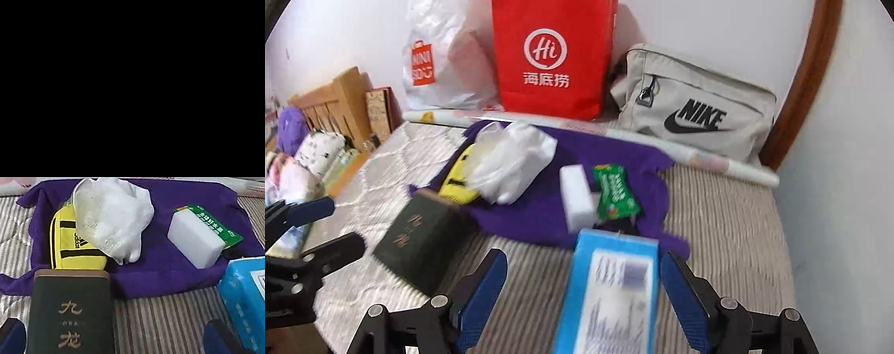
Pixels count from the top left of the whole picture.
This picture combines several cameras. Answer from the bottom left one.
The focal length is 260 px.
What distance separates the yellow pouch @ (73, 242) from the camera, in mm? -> ~317 mm
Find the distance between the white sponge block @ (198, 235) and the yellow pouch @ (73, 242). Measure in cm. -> ~16.3 cm
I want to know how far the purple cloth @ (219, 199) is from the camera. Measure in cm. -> ~43.6 cm
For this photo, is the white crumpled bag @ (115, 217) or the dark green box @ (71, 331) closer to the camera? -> the dark green box
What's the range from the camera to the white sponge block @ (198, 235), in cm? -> ~33.4 cm
